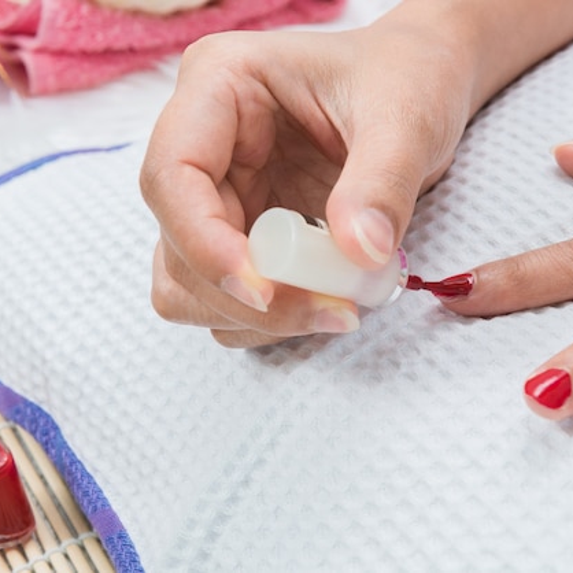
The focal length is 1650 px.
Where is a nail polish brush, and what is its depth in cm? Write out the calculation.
Position in the image: (328, 265)
Endpoints: (248, 237), (468, 292)
Size in the image = √((468 − 248)² + (292 − 237)²) = 227 px
Actual size ≈ 5.7 cm
Depth = focal length × actual size ÷ size in the image = 1650 × 5.7 ÷ 227 = 41.4 cm
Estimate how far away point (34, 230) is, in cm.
55.1
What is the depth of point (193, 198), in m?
0.439
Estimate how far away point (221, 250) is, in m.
0.425
